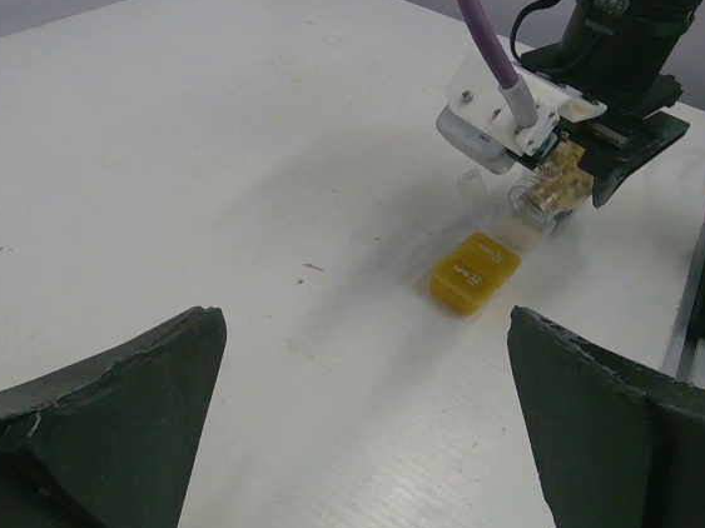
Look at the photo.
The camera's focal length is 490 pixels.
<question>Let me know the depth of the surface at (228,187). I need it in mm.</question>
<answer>402 millimeters</answer>
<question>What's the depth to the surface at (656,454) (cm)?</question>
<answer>7.0 centimeters</answer>
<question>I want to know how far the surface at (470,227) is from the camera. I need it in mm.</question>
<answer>395 millimeters</answer>
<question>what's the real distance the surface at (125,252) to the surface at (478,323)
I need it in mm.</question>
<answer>251 millimeters</answer>
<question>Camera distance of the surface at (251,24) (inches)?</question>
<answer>23.8 inches</answer>
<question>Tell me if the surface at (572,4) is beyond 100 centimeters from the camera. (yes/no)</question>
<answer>no</answer>
